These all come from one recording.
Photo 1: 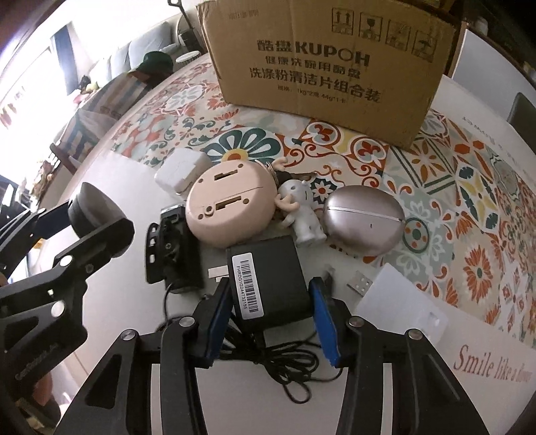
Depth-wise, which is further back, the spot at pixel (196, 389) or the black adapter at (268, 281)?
The black adapter at (268, 281)
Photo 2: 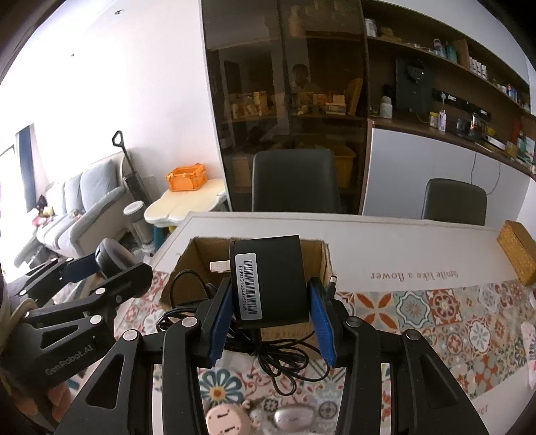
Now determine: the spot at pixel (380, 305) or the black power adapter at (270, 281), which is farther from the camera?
The spot at pixel (380, 305)
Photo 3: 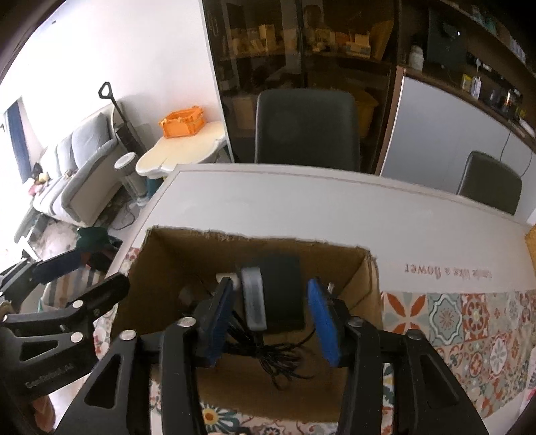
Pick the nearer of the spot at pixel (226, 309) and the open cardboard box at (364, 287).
The spot at pixel (226, 309)
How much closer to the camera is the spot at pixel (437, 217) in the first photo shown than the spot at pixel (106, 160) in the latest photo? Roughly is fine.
1.13 meters
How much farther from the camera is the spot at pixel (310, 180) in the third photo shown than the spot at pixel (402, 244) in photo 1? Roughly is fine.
0.32 meters
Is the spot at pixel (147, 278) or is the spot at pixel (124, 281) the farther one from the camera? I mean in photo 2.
The spot at pixel (147, 278)
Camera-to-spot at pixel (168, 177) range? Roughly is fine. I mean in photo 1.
0.16 meters
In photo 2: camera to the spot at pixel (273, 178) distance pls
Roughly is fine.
0.91 meters
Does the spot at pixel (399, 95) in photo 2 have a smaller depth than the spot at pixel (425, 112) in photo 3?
Nope
